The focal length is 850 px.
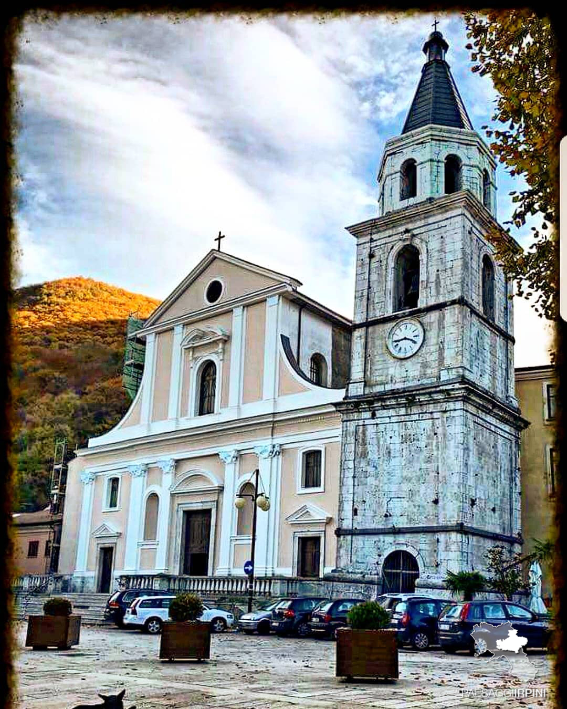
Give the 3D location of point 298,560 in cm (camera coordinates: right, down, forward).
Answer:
(53, 707, 2936)

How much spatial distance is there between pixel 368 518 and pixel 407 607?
24.7 ft

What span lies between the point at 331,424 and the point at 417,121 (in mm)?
11295

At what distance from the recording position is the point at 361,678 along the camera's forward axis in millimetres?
12172

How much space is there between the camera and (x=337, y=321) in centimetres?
3566

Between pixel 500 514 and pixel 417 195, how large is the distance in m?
11.1

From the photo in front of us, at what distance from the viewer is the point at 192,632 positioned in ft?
47.1

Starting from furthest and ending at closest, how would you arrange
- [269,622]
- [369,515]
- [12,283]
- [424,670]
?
[369,515], [269,622], [424,670], [12,283]

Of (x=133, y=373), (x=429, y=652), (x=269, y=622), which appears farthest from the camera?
(x=133, y=373)

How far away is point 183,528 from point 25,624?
7840 mm

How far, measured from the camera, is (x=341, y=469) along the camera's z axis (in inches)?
1113

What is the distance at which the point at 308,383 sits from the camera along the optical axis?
31.2 metres

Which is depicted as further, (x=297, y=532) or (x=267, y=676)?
(x=297, y=532)

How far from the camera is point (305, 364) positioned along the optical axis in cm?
3400

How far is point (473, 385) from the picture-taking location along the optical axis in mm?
26391

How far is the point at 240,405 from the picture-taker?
3319cm

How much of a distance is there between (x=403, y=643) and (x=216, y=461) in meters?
15.4

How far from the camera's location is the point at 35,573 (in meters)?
45.0

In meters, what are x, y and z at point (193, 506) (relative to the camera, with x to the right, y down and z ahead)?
(-3.52, 5.98, 33.62)

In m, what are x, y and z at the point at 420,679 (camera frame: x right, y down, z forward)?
(2.00, 4.74, 12.45)

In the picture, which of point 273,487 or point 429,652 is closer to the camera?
point 429,652

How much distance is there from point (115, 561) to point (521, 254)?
2749 cm

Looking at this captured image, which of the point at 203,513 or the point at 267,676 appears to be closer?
the point at 267,676
